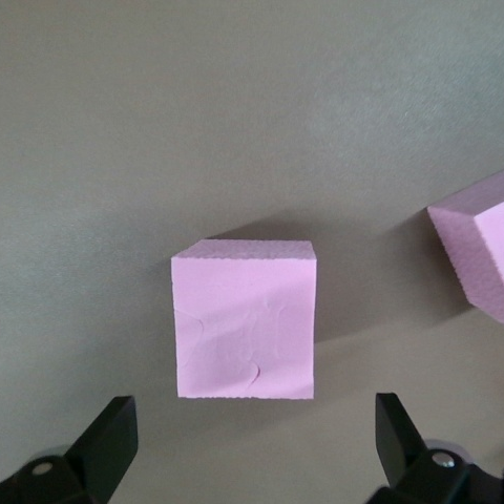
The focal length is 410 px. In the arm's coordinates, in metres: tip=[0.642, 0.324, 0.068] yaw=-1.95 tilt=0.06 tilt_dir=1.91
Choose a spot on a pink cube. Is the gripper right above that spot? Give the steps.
Pink cube: pixel (246, 332)
Where the gripper would land: (259, 387)
Gap right in the picture ≈ -0.005 m
Gap up in the picture ≈ 0.026 m
Picture right, in the arm's axes = (cos(yaw), sin(yaw)) = (cos(-1.95), sin(-1.95)) = (-0.370, -0.929)
Picture up, in the arm's axes = (-sin(yaw), cos(yaw)) = (0.929, -0.370)
Move = gap right × picture right + gap up × picture up = -0.005 × (-0.370, -0.929) + 0.026 × (0.929, -0.370) = (0.026, -0.005) m
New position = tip + move = (0.642, 0.324) + (0.026, -0.005) = (0.668, 0.319) m
Distance to move = √(0.026² + (-0.005)²) = 0.026 m
Lined up (within 0.02 m)? 0.026 ≥ 0.02, so no
